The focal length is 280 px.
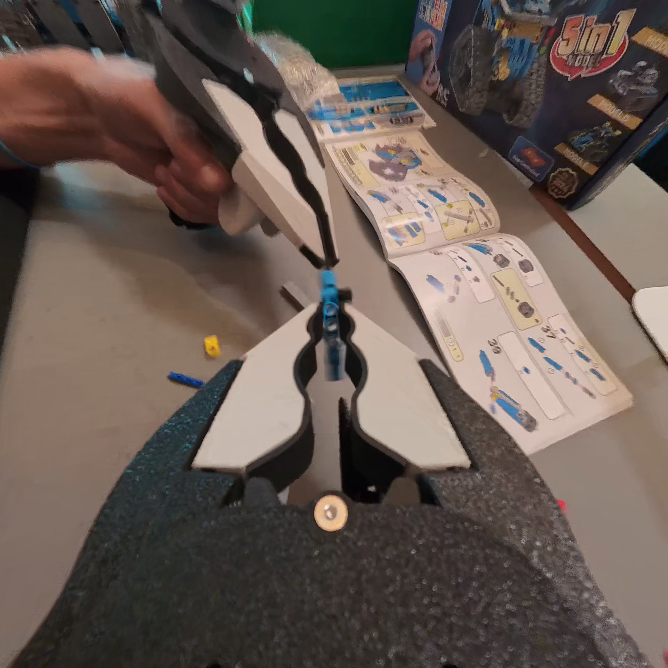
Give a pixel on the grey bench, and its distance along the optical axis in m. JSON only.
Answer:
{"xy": [108, 307], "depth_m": 0.217}

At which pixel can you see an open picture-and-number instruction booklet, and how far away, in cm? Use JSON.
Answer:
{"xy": [480, 311], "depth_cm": 23.4}

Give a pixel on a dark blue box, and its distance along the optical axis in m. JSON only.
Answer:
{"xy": [488, 119], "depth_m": 0.343}

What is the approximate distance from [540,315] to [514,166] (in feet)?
0.728

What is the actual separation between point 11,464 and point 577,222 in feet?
1.701

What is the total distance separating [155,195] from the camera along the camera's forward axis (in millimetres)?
275

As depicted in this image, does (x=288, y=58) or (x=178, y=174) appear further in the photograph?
(x=288, y=58)

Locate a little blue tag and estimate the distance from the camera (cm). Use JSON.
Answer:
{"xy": [531, 159], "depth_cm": 32.1}

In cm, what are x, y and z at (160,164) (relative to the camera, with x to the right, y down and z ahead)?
(-12.6, -12.3, 20.3)

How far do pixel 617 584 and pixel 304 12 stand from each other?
2.027 ft

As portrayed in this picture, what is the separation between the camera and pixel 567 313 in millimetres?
244

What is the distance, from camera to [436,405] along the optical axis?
78mm

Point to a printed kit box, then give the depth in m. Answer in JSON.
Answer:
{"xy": [564, 83], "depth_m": 0.265}

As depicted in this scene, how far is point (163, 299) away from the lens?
22.4 cm

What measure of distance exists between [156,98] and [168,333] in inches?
5.63

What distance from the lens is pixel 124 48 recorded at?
0.305 meters

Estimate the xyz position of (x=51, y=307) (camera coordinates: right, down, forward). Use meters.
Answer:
(-0.214, -0.020, 0.213)

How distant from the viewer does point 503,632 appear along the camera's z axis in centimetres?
3.9

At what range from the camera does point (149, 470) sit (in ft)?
0.205

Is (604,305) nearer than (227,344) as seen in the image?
No

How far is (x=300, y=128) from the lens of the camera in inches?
6.98

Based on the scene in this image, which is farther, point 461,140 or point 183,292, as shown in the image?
point 461,140
